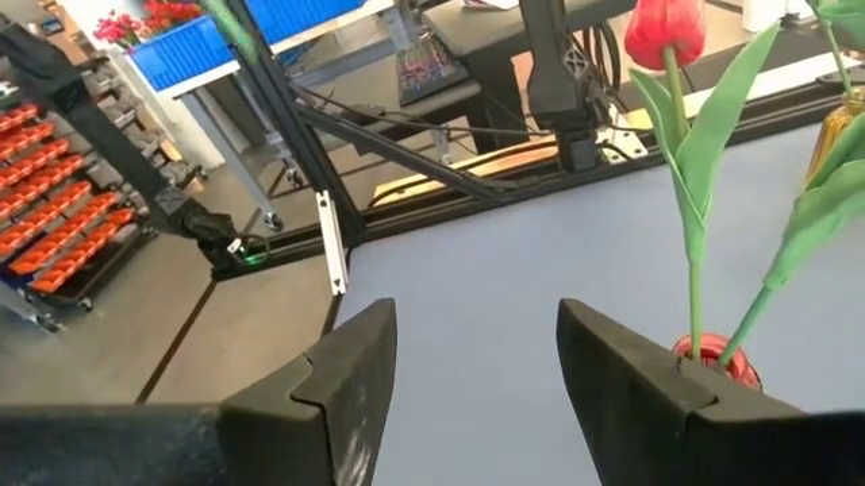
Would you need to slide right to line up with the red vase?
yes

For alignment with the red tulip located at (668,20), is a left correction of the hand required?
no

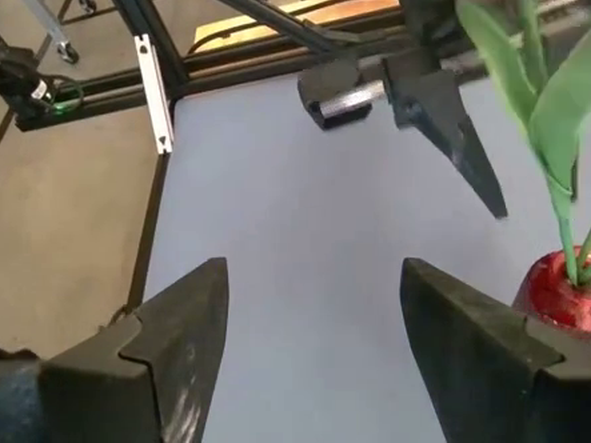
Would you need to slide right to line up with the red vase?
yes

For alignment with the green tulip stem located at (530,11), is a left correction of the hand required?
no

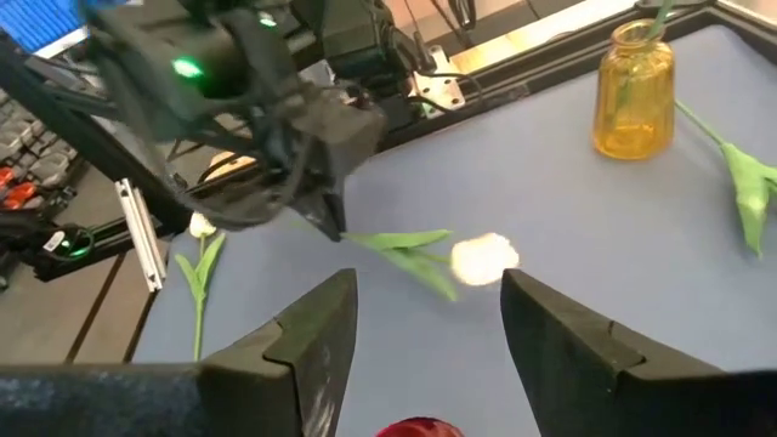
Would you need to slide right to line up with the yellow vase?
yes

